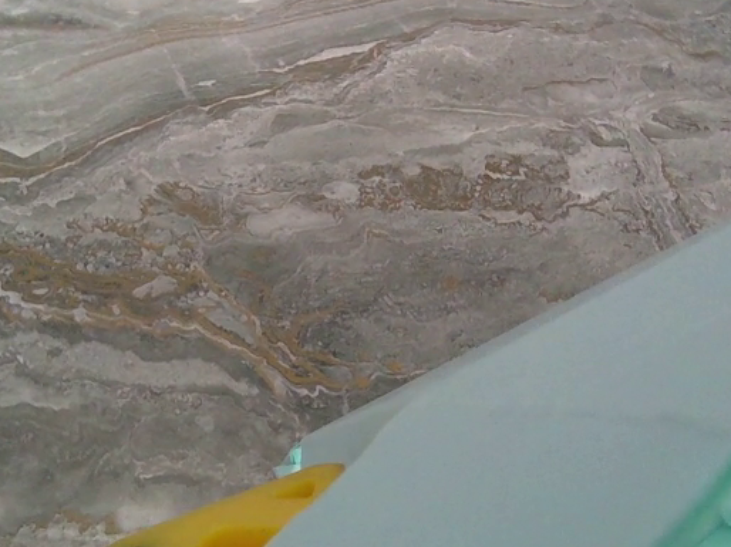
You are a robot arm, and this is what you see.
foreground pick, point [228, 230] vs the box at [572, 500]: the box at [572, 500]
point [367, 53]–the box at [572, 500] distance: 29.3 centimeters
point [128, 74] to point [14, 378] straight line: 15.4 centimeters
